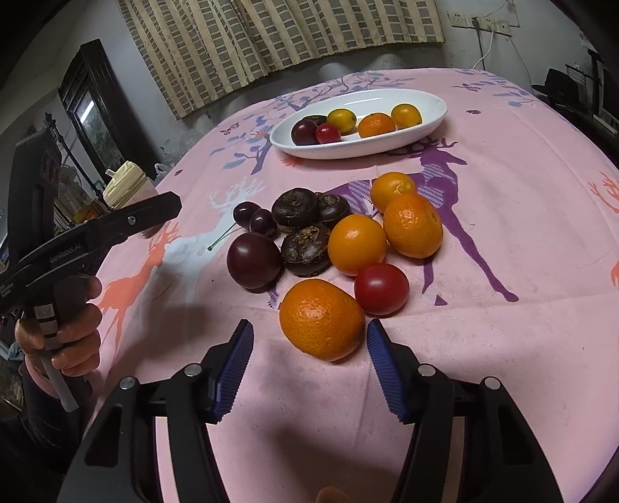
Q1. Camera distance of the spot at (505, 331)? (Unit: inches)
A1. I'd estimate 3.8 inches.

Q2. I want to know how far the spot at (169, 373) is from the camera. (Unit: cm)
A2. 15.6 centimetres, roughly.

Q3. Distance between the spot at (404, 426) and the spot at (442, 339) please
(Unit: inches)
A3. roughly 2.0 inches

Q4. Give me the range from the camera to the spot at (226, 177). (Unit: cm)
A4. Roughly 34.6 centimetres from the viewpoint.

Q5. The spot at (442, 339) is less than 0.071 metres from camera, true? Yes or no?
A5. No

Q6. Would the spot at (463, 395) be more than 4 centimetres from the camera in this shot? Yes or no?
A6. Yes

